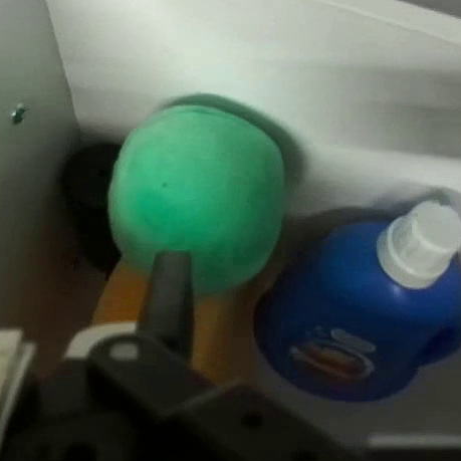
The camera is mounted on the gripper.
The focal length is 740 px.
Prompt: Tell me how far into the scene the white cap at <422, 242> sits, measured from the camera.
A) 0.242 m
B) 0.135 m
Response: A)

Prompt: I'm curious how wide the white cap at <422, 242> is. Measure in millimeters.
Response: 24 mm

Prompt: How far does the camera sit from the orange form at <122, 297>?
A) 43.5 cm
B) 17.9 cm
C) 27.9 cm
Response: C)

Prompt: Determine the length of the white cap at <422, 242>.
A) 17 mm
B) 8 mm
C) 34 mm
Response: C)

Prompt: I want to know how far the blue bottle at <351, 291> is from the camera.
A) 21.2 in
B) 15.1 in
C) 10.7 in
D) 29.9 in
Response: C)

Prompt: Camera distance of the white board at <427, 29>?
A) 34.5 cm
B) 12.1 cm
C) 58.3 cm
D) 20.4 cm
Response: D)

